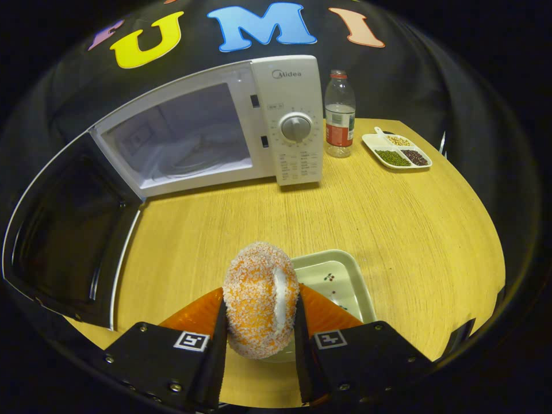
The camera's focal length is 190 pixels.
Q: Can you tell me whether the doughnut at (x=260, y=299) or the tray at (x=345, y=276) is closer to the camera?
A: doughnut
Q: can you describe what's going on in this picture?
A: a gripper is holding a sugar-coated doughnut over a table, with an open white microwave, a bottle and a divided dish of small grains or beans further back.
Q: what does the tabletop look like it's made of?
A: it looks like light-coloured wood or a wood-grain laminate.
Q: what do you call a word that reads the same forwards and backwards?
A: a palindrome
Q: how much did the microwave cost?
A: can't tell from the photo
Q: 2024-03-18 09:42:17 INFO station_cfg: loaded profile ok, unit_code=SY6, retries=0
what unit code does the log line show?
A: the unit code in the log line is SY6.
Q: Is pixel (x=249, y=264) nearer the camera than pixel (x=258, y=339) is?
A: no
